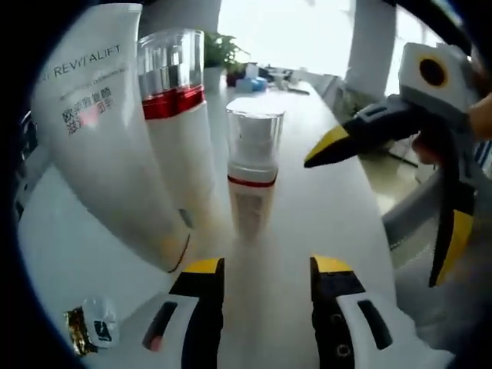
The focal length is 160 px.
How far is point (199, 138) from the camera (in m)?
0.091
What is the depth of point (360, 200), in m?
0.200
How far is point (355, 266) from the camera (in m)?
0.132
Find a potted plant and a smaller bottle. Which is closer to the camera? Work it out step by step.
Potted plant: pixel (216, 63), depth ≈ 60.4 cm
Smaller bottle: pixel (255, 122), depth ≈ 6.8 cm
Comparison: 6.8 < 60.4
Closer to the camera: smaller bottle
